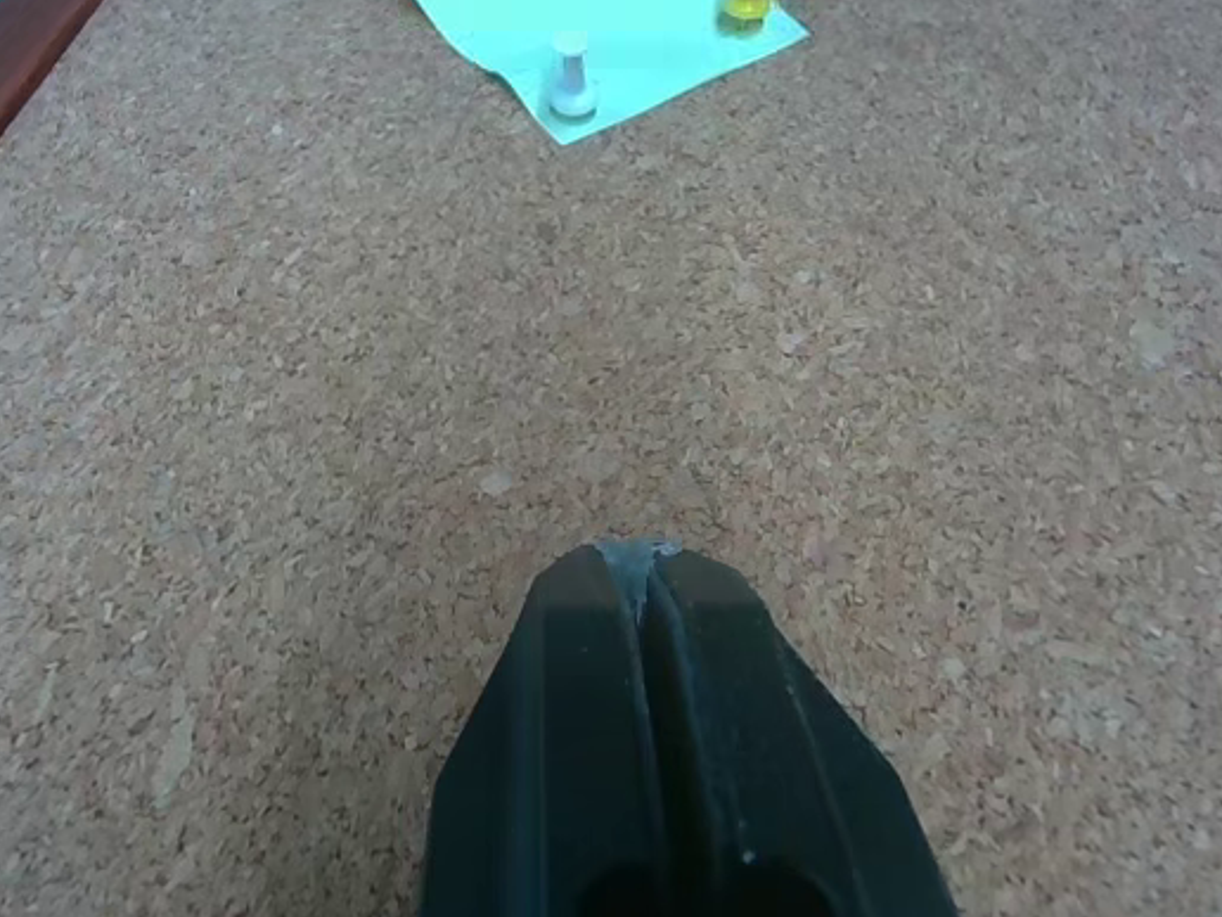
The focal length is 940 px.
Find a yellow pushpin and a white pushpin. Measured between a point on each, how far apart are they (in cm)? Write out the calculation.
Yellow pushpin: at (747, 5), depth ≈ 15.6 cm
White pushpin: at (574, 95), depth ≈ 14.8 cm
Offset in the image plane ≈ 3.5 cm
Depth offset = 15.6 − 14.8 = 0.8 cm
Total distance = √(offset in the image plane² + depth offset²) = √(3.5² + 0.8²) = 3.6 cm
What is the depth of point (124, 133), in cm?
15.2
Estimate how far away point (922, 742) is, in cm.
9.4
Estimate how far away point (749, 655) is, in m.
0.08
